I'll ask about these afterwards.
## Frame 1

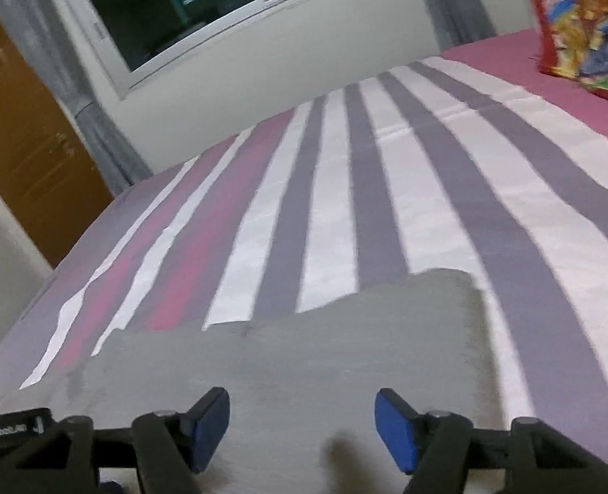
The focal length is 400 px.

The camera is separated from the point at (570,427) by 6 inches.
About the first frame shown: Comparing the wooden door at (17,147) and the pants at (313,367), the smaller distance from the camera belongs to the pants.
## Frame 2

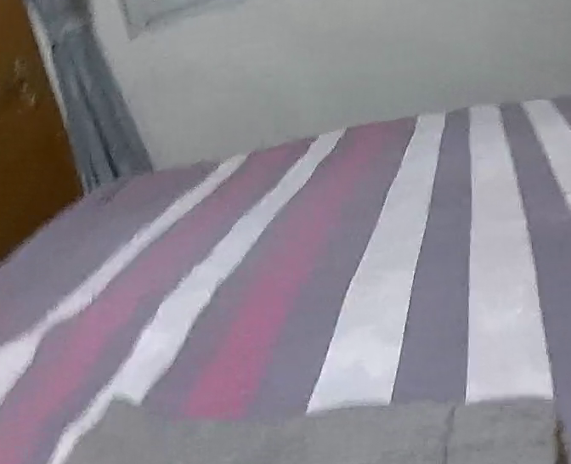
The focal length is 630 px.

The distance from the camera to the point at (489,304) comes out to 18 inches.
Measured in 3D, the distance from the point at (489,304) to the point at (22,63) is 85 inches.
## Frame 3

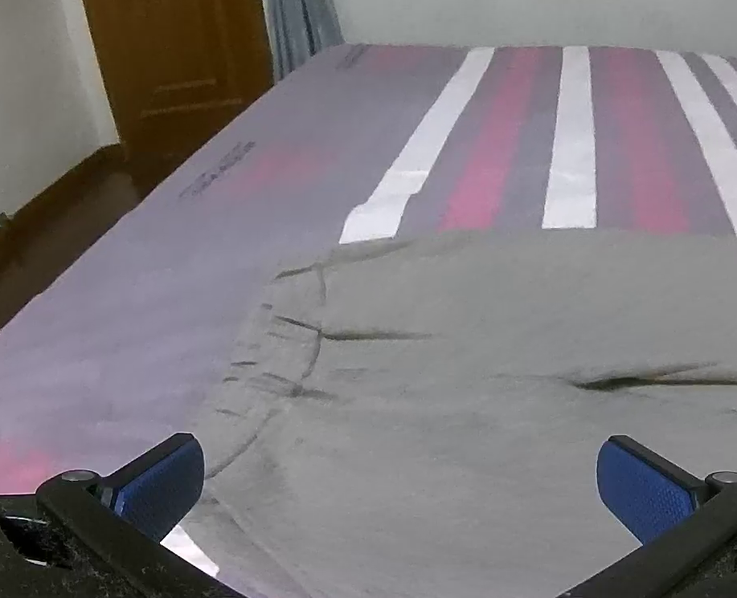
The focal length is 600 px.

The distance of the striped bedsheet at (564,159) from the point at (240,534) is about 24 inches.
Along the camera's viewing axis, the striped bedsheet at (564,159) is 28 inches out.
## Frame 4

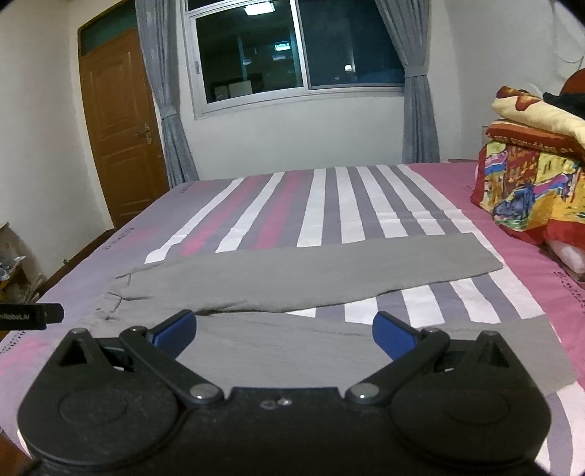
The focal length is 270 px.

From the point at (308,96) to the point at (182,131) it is 40 inches.
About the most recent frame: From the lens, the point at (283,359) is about 14 inches away.
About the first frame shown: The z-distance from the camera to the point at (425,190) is 16 inches.
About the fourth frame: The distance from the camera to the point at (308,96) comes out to 71 inches.
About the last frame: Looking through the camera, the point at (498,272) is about 17 inches away.
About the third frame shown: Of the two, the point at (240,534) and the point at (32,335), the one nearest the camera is the point at (240,534).
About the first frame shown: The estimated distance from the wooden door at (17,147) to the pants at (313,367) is 103 inches.
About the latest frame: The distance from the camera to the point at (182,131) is 75 inches.
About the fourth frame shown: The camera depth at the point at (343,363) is 13 inches.
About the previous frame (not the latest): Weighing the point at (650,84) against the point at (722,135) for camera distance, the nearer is the point at (722,135).
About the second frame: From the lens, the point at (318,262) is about 25 inches away.
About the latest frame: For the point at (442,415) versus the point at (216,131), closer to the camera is the point at (442,415).
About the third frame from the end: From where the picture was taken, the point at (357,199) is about 32 inches away.
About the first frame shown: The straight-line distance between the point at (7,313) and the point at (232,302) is 99 inches.
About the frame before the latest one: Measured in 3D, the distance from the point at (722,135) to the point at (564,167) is 11 inches.
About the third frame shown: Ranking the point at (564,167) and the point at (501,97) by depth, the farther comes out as the point at (501,97).
